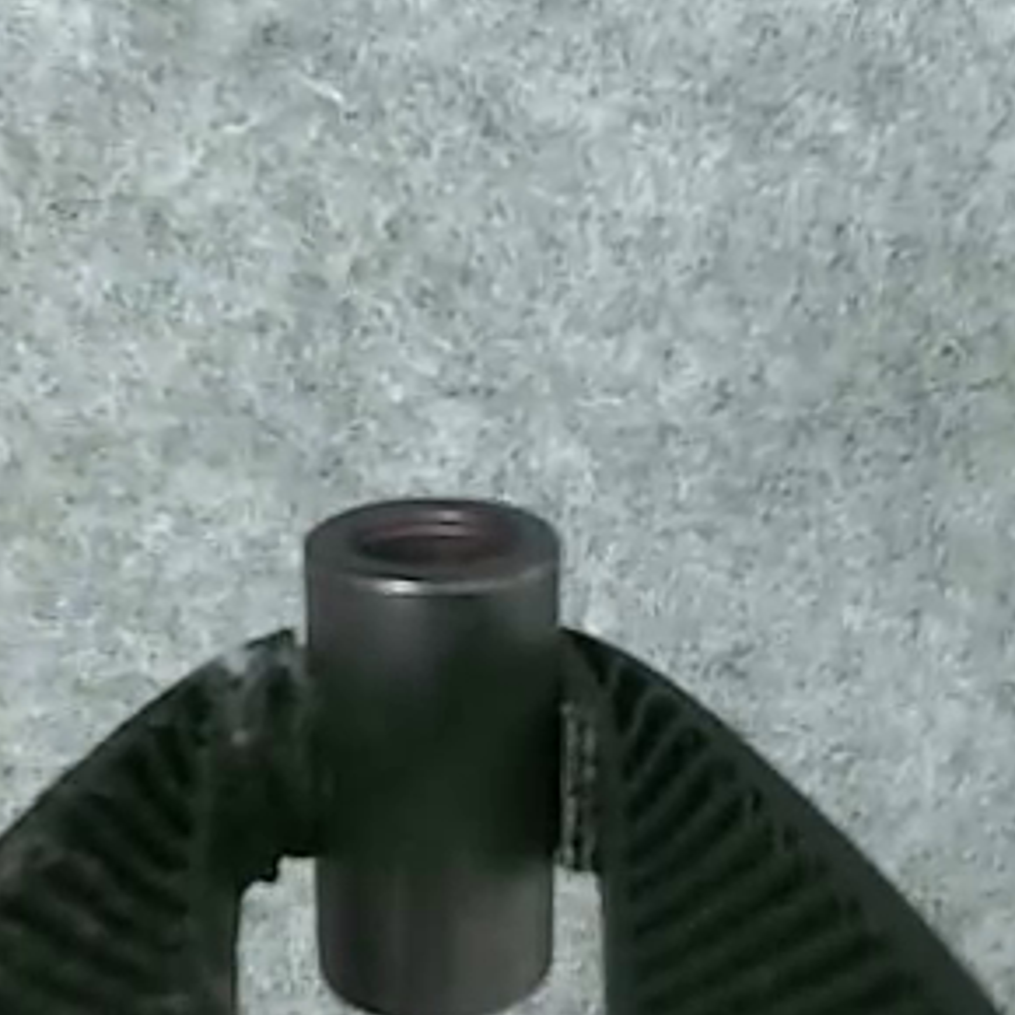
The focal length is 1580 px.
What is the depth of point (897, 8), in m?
0.210
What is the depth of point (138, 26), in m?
0.197
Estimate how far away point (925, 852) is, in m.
0.231
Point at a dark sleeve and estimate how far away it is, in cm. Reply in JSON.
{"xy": [435, 757], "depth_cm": 12.4}
